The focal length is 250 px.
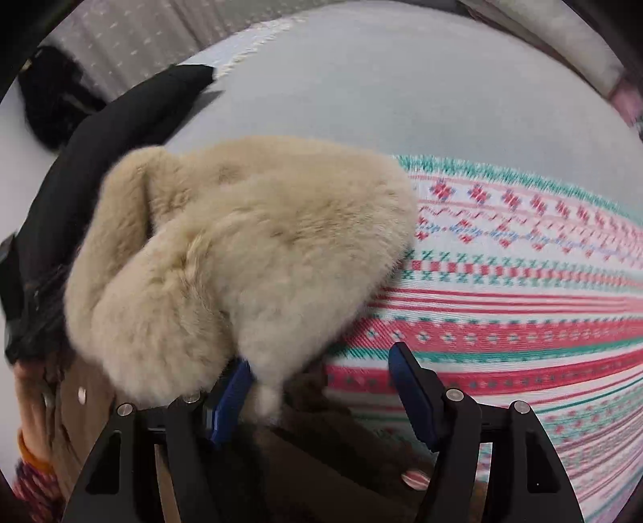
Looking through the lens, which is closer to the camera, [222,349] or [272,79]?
[222,349]

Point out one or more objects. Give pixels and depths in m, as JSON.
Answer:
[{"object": "blanket", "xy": [522, 302], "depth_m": 0.113}, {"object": "fur collar", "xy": [240, 262], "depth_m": 0.089}]

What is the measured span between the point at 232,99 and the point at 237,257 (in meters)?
0.344

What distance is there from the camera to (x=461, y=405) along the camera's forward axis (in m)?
0.061

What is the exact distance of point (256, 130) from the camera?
0.231 m

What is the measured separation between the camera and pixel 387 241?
0.107 meters

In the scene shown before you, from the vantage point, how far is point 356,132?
189 millimetres

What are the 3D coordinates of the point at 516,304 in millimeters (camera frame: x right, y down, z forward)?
(116, 15, 114)

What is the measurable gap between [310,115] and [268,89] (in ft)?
0.404

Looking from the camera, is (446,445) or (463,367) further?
(463,367)

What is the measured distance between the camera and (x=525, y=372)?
99 mm

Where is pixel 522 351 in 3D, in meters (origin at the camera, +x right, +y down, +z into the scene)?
(0.116, 0.042, 0.104)

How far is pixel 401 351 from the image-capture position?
101 millimetres

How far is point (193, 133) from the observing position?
277 millimetres

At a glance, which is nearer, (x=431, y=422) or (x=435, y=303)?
(x=431, y=422)

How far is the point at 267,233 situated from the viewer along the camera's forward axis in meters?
0.092

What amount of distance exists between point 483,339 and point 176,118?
0.489 m

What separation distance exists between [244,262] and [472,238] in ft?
0.436
